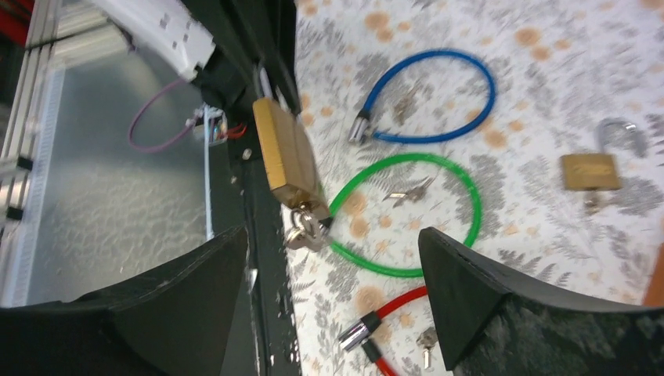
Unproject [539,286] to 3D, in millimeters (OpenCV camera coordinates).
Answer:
(50, 23, 83)

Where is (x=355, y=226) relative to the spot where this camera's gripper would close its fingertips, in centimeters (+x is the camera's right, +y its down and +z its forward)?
(3.2, 3.4, 36.2)

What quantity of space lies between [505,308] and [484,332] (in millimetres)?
14

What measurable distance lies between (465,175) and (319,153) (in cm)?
23.2

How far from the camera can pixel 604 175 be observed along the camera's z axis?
0.455 m

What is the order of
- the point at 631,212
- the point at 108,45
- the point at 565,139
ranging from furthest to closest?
the point at 108,45 > the point at 565,139 > the point at 631,212

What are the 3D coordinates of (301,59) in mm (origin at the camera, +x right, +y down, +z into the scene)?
(-64, -252, 643)

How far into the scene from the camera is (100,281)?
557 millimetres

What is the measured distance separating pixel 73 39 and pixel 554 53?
1.015 meters

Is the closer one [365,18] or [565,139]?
[565,139]

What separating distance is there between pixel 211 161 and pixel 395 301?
0.388m

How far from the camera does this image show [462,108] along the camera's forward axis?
546mm

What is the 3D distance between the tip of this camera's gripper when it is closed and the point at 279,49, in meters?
0.130

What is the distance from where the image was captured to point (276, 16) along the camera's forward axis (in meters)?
0.208

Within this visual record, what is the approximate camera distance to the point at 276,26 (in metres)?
0.205

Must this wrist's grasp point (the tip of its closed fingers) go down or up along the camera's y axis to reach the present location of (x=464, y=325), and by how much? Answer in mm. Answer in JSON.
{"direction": "down", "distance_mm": 20}

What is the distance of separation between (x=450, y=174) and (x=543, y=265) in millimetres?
175

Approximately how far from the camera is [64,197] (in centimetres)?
63.3

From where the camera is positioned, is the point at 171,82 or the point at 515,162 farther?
the point at 171,82

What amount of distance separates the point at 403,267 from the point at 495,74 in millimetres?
354

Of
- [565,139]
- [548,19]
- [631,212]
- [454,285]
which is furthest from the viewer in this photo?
[548,19]

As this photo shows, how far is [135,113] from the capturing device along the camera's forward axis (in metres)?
0.672

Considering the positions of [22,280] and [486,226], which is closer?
[486,226]

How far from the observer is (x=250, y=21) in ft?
0.597

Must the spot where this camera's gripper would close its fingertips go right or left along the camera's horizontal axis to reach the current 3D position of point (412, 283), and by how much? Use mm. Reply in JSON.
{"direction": "right", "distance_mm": 108}

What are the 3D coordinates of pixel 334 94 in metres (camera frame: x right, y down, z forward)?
(-0.001, -0.173, 0.601)

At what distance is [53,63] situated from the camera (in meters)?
0.774
